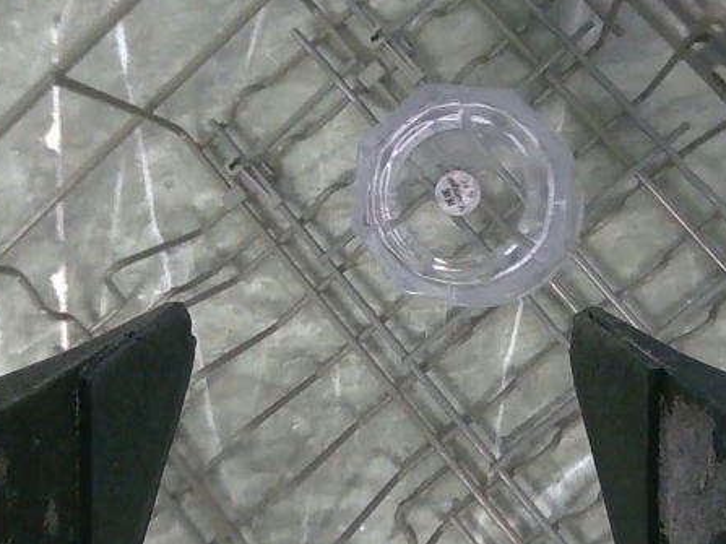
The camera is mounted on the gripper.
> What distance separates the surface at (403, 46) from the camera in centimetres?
Its depth is about 28.5 cm.
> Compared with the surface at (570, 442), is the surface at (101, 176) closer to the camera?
no
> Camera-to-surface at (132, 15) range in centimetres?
Close to 31.5 cm.
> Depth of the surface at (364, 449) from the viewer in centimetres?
About 29.5 cm from the camera.
